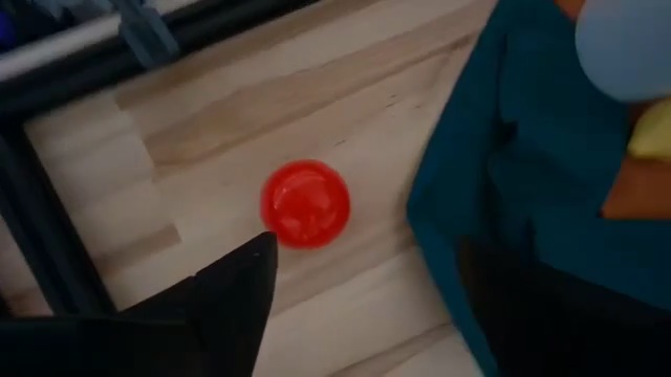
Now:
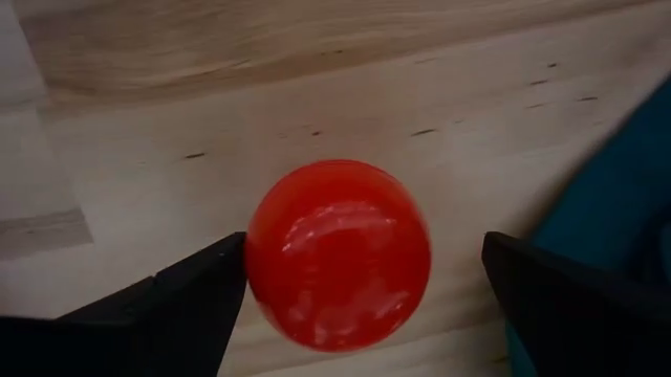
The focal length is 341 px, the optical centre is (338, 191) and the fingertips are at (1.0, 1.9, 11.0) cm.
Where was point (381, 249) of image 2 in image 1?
[318, 193]
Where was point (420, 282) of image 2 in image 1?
[343, 206]
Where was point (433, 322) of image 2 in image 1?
[386, 250]
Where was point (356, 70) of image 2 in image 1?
[299, 121]
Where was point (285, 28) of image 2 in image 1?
[263, 111]
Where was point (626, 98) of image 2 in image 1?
[438, 101]
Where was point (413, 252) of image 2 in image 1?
[335, 191]
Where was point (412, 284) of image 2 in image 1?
[339, 208]
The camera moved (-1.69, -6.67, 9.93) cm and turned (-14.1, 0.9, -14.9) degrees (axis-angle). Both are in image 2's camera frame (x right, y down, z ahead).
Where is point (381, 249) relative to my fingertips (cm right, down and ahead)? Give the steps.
Same point in image 1: (318, 193)
Lens distortion: small
Without the rotation = (318, 193) rotated by (14.1, -0.9, 14.9) degrees = (323, 102)
Shift in y = 102 - 249 = -147 px
Pixels from centre = 102 - 191 = -89 px
Depth = (focal length * move down - pixels from centre * move ahead) / shift = (341 * (-6.67) - (-89) * 9.93) / (-147) = (-2274.47 - (-883.77)) / (-147) = -1390.7 / (-147) = 9.5 cm
Right of the camera = (x - centre x) * depth / focal length = (381 - 338) * 9.5 / 341 = 1.2 cm
Down from the camera = (y - centre y) * depth / focal length = (249 - 191) * 9.5 / 341 = 1.6 cm
Offset = (right, down, depth) - fingertips = (1.2, 1.6, 9.5) - (1.0, 1.9, 11.0) = (0.2, -0.3, -1.5) cm
Between the fingers? yes
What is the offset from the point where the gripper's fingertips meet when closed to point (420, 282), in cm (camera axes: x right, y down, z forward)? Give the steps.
Same point in image 1: (343, 206)
Lens distortion: small
Without the rotation = (343, 206) rotated by (14.1, -0.9, 14.9) degrees = (345, 122)
Shift in y = 122 - 282 = -160 px
Pixels from centre = 122 - 191 = -69 px
Depth = (focal length * move down - pixels from centre * move ahead) / shift = (341 * (-6.67) - (-69) * 9.93) / (-160) = (-2274.47 - (-685.17)) / (-160) = -1589.3 / (-160) = 9.9 cm
Right of the camera = (x - centre x) * depth / focal length = (420 - 338) * 9.9 / 341 = 2.4 cm
Down from the camera = (y - centre y) * depth / focal length = (282 - 191) * 9.9 / 341 = 2.6 cm
Offset = (right, down, depth) - fingertips = (2.4, 2.6, 9.9) - (1.0, 1.9, 11.0) = (1.4, 0.7, -1.1) cm
Between the fingers? yes
